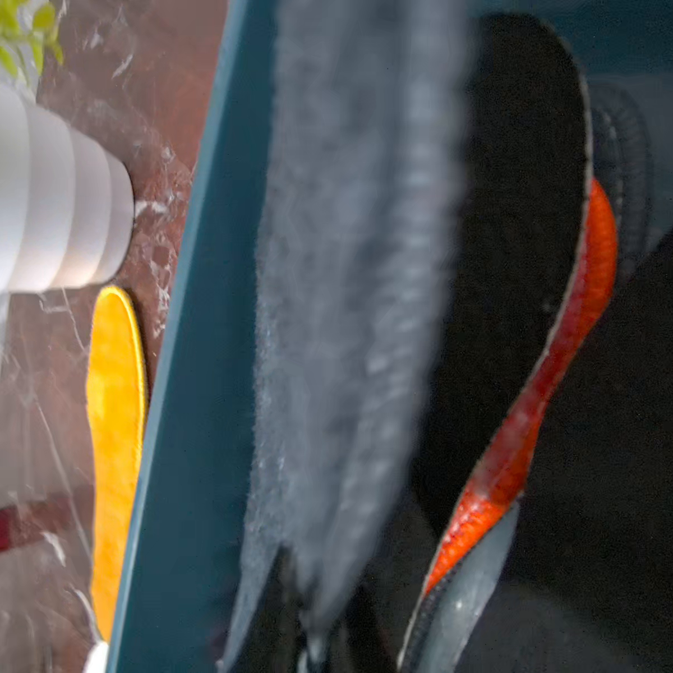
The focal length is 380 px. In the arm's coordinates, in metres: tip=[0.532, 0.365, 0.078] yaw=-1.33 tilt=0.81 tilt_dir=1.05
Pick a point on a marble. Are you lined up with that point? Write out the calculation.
Marble: pixel (129, 87)
Spot straight below the gripper: (411, 489)
Error right in the image: about -0.206 m
Error up in the image: about 0.231 m
Image right, in the arm's axes = (cos(yaw), sin(yaw)) = (cos(-1.33), sin(-1.33)) = (0.238, -0.971)
Image up, in the arm's axes = (-sin(yaw), cos(yaw)) = (0.971, 0.238)
Move = error right * image right + error up * image up = -0.206 * (0.238, -0.971) + 0.231 * (0.971, 0.238) = (0.175, 0.255) m
Target = tip + move = (0.532, 0.365) + (0.175, 0.255) = (0.707, 0.620) m
Distance to move = sqrt(0.175^2 + 0.255^2) = 0.309 m
Lined up (within 0.02 m)? 0.309 >= 0.02, so no
